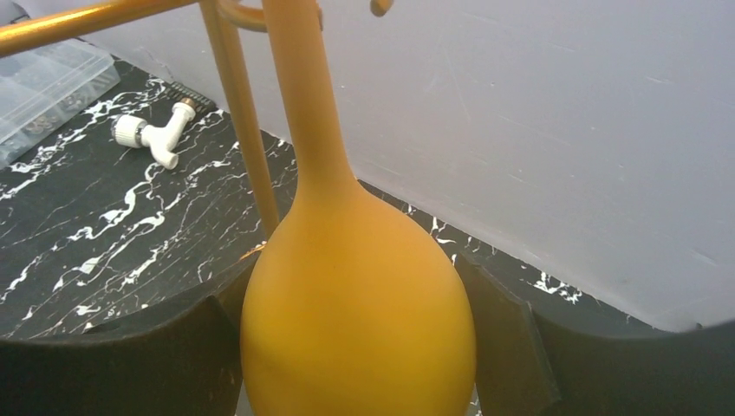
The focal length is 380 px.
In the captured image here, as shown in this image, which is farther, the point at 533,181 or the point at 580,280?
the point at 580,280

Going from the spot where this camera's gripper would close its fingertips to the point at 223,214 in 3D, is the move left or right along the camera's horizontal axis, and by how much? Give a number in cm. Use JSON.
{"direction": "left", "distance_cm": 15.9}

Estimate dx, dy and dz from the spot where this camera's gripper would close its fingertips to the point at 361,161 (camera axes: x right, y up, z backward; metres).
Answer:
(0.000, 0.079, -0.312)

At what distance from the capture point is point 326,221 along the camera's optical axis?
0.09 meters

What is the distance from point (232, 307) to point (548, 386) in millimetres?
83

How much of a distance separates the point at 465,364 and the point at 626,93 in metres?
0.27

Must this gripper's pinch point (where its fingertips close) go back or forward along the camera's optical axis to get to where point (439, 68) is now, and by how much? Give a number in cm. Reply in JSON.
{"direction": "forward", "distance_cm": 17.8}

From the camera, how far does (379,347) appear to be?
0.267 ft

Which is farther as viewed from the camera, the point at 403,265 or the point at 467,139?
the point at 467,139

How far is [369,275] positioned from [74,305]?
1.333 ft

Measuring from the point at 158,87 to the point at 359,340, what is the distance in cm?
58.5

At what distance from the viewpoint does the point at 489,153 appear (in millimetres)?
367

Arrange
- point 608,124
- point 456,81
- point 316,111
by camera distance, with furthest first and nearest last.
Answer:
point 456,81 > point 608,124 > point 316,111

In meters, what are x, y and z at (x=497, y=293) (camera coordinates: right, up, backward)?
(0.036, -0.023, -0.105)

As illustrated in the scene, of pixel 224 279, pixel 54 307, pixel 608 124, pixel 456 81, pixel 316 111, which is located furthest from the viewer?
pixel 54 307

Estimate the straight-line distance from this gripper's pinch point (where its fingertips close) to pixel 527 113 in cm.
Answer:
24.4

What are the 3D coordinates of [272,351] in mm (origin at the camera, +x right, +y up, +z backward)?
(-22, -32, -85)

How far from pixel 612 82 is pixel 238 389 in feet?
0.99

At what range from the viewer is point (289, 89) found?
7.1 centimetres

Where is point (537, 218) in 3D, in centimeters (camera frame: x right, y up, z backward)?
(17.9, -0.7, -39.4)

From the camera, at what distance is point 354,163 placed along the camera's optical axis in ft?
1.54

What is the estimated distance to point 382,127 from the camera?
407 mm

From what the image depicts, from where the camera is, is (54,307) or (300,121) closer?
(300,121)

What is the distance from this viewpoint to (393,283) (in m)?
0.09

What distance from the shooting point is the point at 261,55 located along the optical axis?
1.367ft

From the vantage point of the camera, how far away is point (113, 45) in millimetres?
551

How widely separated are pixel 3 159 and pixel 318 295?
0.55 meters
